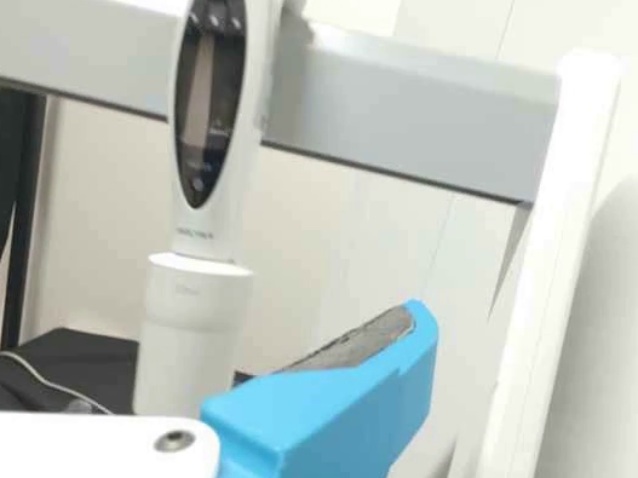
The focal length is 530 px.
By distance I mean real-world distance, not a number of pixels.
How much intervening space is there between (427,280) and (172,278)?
0.664ft

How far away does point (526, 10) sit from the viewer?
302 millimetres

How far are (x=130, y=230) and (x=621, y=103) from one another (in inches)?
38.58

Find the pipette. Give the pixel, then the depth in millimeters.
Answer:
(197, 304), 176 millimeters

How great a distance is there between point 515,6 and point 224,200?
9.17 inches

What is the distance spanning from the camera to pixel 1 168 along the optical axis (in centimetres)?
108.1

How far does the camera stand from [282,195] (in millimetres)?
1007

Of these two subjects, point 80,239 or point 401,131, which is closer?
point 401,131

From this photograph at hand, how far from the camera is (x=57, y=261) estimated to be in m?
1.115

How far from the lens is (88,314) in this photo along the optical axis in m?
1.112

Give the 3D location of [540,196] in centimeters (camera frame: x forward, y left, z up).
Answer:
(19.3, -8.2, 1.6)

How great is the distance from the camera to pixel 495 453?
18.6cm

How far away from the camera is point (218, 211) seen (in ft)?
0.594

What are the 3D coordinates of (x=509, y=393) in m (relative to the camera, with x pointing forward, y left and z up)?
(0.187, -0.068, -0.056)

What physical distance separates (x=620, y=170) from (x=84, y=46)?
23.0 centimetres

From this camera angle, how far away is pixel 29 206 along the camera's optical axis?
3.607ft

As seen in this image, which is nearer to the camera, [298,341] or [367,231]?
[367,231]

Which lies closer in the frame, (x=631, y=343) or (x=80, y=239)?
(x=631, y=343)
